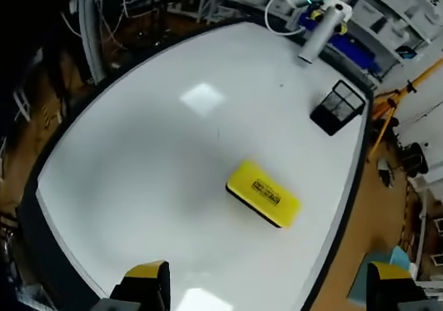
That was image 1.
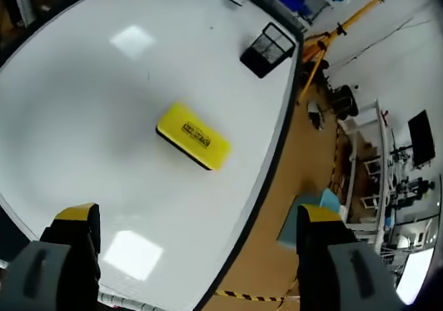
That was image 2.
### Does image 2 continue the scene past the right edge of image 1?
yes

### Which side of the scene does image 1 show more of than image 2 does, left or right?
left

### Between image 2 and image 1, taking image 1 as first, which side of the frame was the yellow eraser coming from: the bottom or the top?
the bottom

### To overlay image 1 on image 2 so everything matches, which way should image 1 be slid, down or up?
up

